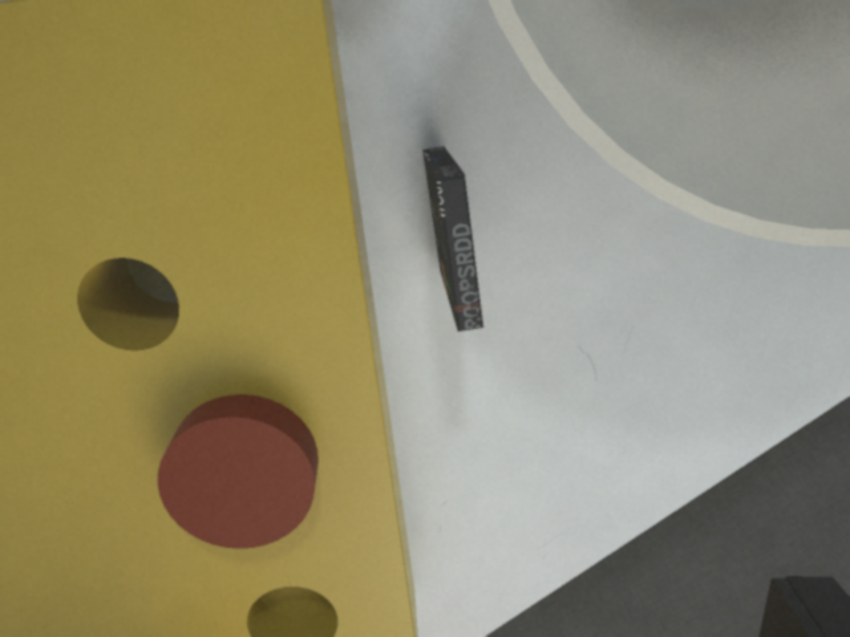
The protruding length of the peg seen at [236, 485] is 13mm.
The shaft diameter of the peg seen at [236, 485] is 42mm.
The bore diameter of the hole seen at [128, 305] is 26mm.
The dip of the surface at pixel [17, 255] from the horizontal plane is 0°.
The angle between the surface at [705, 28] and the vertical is 31°.
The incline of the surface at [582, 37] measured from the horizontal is 61°.
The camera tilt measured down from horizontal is 69°.
